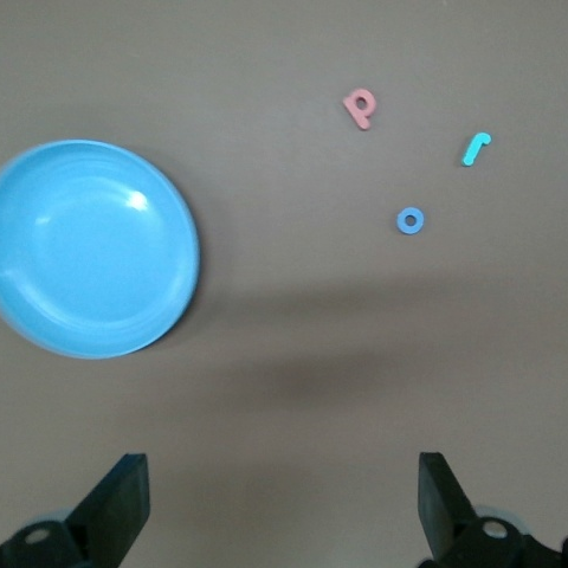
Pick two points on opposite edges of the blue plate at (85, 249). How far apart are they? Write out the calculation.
Real span ~ 19.9 cm
Edge pixels: (85, 141), (85, 357)
Span in the image = 357 - 141 = 216 px
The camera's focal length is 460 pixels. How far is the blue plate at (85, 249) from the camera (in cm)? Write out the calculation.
Depth = focal length * real span / span in the image = 460 * 19.9 / 216 = 42.4 cm
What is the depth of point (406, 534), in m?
0.50
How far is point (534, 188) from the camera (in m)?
0.43
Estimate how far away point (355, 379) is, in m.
0.47
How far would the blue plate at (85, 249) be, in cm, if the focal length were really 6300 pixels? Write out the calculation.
Depth = focal length * real span / span in the image = 6300 * 19.9 / 216 = 580.4 cm
